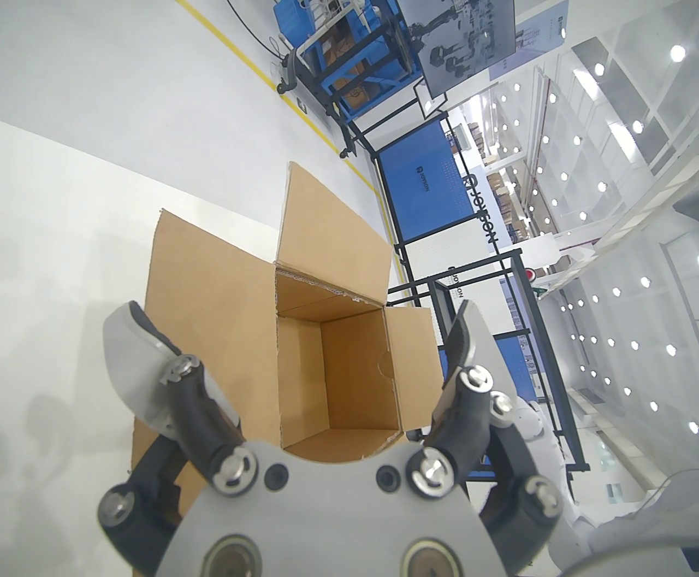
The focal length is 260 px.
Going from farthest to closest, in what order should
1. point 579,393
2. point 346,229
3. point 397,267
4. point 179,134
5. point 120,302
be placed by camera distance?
point 579,393 → point 397,267 → point 179,134 → point 346,229 → point 120,302

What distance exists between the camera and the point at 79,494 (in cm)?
19.8

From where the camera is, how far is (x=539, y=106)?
3.690 m

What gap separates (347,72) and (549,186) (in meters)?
4.122

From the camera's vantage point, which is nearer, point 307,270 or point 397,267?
point 307,270

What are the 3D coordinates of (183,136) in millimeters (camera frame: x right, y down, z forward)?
(-692, -721, 1162)

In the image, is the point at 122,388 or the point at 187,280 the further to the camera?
the point at 187,280

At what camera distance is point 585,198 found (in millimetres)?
3898

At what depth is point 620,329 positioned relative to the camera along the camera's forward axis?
149.28 inches

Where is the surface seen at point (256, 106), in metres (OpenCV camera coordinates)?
(-0.529, -1.270, 1.727)

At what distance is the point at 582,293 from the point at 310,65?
5.495 m

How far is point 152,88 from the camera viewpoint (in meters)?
1.074

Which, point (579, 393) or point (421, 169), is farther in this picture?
point (579, 393)

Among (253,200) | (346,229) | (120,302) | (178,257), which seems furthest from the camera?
(253,200)

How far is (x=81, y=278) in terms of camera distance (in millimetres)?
251

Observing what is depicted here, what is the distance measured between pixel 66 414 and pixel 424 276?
11.112ft

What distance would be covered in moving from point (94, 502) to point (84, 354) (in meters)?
0.131

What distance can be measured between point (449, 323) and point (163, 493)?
1252 mm

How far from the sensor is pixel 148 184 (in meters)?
0.335

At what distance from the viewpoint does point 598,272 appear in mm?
4007

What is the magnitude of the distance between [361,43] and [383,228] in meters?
1.817

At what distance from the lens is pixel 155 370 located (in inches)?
3.22

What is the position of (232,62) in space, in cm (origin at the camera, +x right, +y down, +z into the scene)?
(-66.7, -151.3, 162.2)
